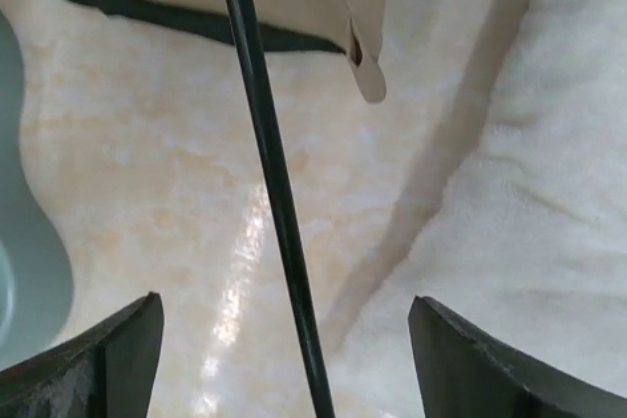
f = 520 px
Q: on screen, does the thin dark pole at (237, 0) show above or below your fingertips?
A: In the image, the thin dark pole at (237, 0) is above the fingertips.
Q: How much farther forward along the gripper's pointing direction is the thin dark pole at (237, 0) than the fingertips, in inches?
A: Approx. 1.5 in.
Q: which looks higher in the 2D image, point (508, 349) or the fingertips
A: The fingertips are higher in the 2D image.
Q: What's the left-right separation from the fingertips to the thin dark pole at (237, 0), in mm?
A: Something like 11 mm left.
